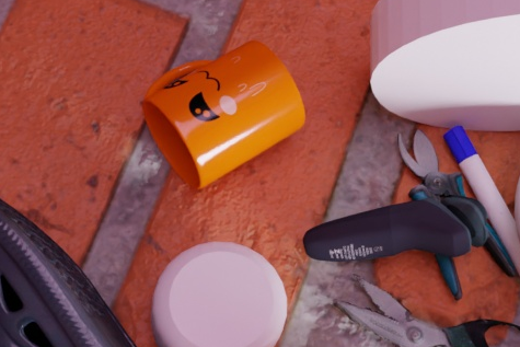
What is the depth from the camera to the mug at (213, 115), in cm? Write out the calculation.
Edge pixels: (157, 146), (286, 67)
Real span across the view: about 11.6 cm
Span in pixels = sqrt((286 - 157)^2 + (146 - 67)^2) = 151 px
Focal length: about 1000 px
Depth = focal length * real span / span in pixels = 1000 * 11.6 / 151 = 76.8 cm
